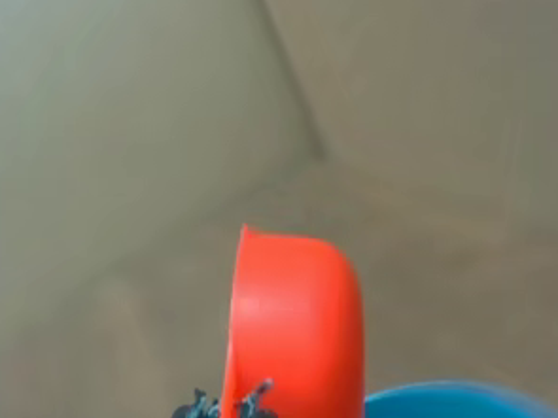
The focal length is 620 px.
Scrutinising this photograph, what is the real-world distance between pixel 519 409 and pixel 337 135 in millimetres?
628

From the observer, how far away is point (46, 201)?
3.029 ft

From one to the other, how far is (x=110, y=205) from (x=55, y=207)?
83 millimetres

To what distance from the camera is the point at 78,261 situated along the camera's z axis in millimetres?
967

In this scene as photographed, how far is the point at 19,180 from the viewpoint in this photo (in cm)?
90.3

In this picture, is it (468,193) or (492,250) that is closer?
(492,250)

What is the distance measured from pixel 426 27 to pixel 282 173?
1.649 feet

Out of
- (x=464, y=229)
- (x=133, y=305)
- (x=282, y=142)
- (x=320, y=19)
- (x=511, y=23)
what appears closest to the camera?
(x=511, y=23)

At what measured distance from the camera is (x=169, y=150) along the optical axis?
95.7cm

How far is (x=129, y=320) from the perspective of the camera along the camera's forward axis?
31.98 inches

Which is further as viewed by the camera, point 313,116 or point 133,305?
point 313,116

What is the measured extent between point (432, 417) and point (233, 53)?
706 millimetres

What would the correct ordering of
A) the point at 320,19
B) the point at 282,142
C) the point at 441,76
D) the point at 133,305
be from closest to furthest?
the point at 441,76
the point at 320,19
the point at 133,305
the point at 282,142

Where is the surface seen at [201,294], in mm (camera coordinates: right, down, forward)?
(-100, 109, 781)

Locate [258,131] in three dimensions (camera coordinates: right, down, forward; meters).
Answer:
(-0.035, -0.124, 0.988)

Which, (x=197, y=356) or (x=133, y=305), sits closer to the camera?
(x=197, y=356)

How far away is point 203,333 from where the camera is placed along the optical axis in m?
0.691

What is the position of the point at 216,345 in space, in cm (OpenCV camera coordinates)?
(-6.8, 14.6, 65.4)

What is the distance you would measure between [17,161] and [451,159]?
2.035 feet

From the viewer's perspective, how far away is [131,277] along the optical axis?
37.49 inches

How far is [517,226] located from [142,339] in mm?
447

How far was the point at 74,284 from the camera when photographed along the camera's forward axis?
97.4cm

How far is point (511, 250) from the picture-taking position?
0.567 meters
